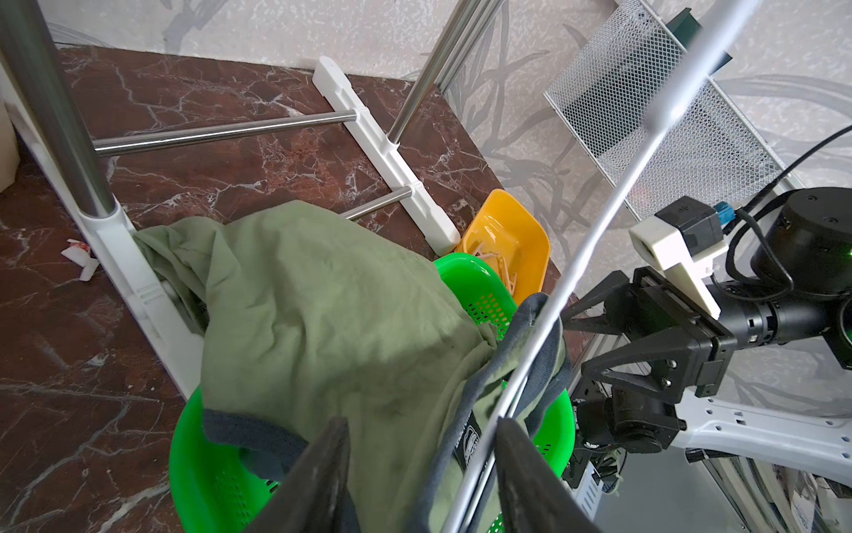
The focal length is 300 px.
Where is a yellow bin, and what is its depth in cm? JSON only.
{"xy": [504, 237], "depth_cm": 64.1}
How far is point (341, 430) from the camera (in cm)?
8.8
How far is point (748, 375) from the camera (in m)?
0.594
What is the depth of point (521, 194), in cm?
79.8
